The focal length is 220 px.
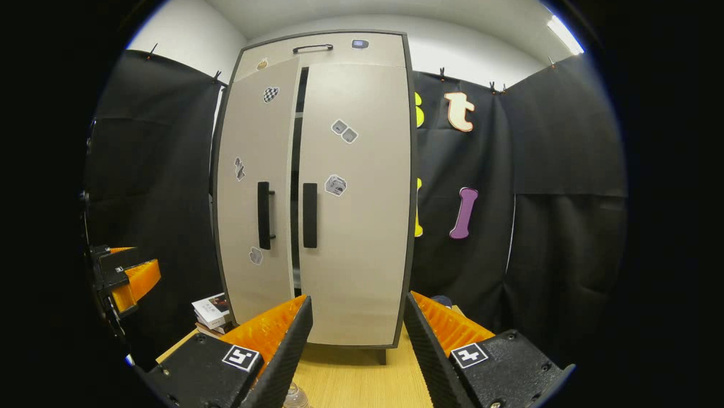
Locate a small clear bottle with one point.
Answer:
(298, 403)

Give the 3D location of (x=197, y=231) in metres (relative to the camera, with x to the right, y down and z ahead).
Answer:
(-0.883, 0.141, 0.912)

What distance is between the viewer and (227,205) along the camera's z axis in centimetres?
48.4

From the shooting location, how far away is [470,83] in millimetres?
974

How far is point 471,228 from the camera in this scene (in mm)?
1038

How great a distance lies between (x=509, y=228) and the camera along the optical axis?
3.350ft

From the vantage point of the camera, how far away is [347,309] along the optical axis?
45.9 centimetres

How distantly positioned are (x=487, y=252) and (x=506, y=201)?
339mm

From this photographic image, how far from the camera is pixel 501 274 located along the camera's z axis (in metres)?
1.033

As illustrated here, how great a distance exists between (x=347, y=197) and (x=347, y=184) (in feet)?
0.104

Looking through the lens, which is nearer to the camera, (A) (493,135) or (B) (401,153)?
(B) (401,153)

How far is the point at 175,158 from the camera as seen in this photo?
0.765 meters

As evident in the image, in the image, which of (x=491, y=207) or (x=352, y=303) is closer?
(x=352, y=303)

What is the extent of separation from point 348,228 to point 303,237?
0.098 metres

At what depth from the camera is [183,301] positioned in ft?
2.388

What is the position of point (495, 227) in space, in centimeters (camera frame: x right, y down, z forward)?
(73.9, 12.7, 102.9)

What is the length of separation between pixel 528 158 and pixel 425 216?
730 millimetres

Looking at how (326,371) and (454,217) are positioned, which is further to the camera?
(454,217)
